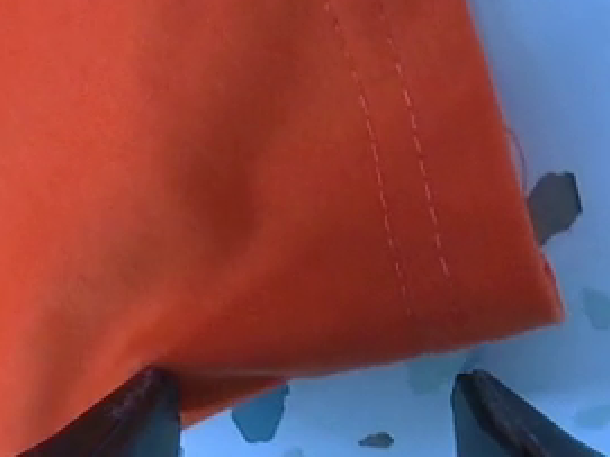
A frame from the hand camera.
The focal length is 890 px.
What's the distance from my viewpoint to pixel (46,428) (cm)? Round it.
16 centimeters.
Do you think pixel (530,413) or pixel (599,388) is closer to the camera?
Pixel (530,413).
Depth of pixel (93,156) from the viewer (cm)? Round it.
14 centimeters.
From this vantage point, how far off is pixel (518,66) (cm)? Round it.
13 centimeters.
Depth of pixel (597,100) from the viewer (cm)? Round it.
13 centimeters.
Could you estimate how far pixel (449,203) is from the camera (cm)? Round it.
13 centimeters.
